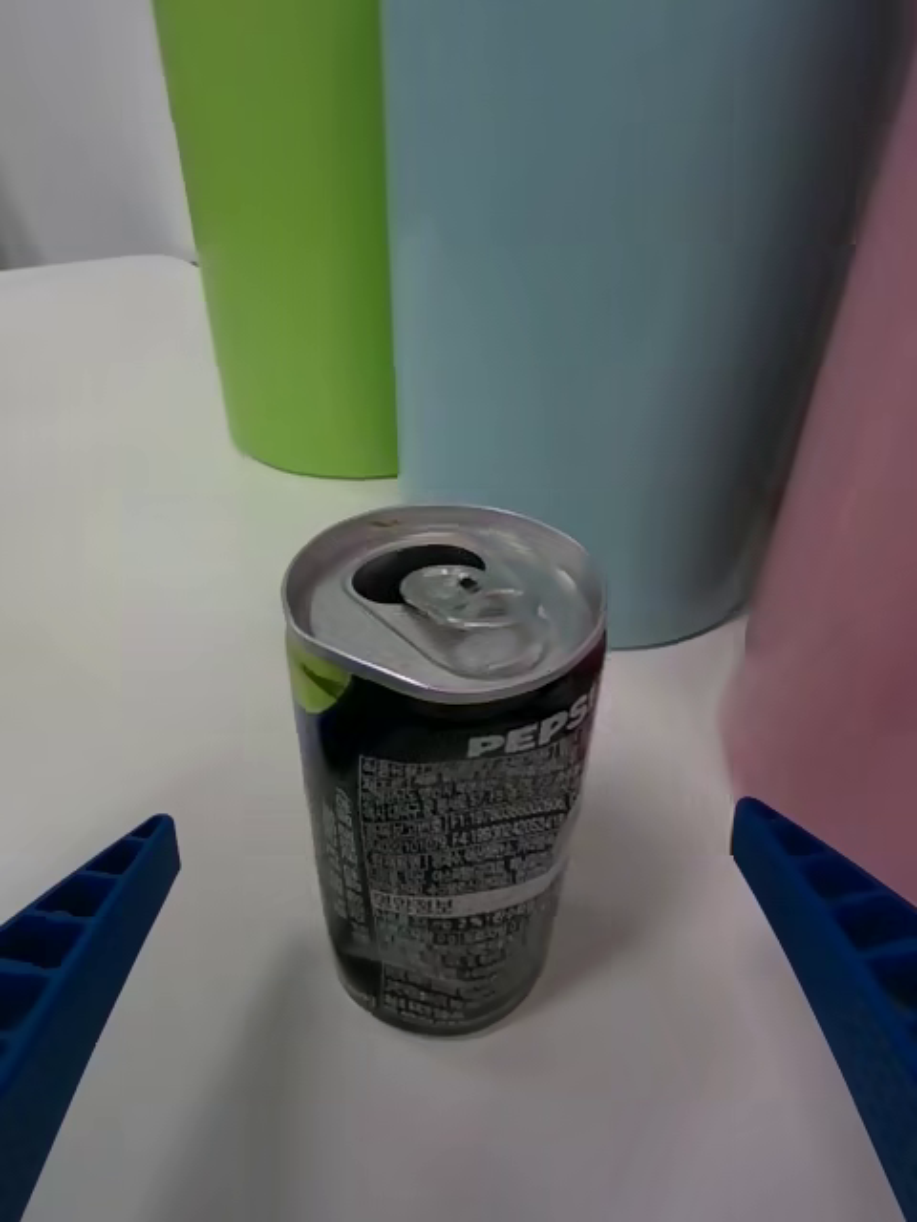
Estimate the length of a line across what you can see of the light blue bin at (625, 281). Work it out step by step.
Actual span ≈ 13.3 cm
Opposite edges: (396, 323), (824, 323)
Span in the image = 824 − 396 = 428 px
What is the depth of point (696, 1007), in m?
0.17
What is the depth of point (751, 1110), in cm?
15.4
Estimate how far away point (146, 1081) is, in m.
0.16
